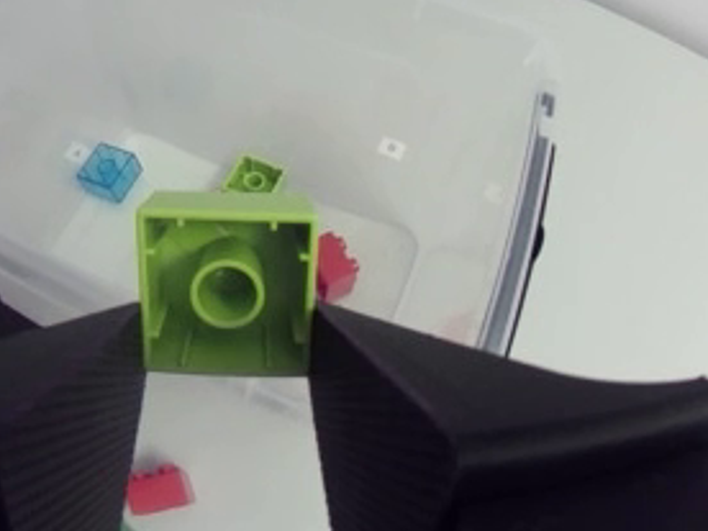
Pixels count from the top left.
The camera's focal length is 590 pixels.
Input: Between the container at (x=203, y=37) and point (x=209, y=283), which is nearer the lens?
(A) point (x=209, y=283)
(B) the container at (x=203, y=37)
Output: A
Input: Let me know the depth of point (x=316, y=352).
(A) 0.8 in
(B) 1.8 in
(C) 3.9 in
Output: C
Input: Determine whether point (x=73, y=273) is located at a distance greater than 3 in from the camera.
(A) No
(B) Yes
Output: B
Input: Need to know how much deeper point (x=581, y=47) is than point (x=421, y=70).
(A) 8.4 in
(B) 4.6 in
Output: A
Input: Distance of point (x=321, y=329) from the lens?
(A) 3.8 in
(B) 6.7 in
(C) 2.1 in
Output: A
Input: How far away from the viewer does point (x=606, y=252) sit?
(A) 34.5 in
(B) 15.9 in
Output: B
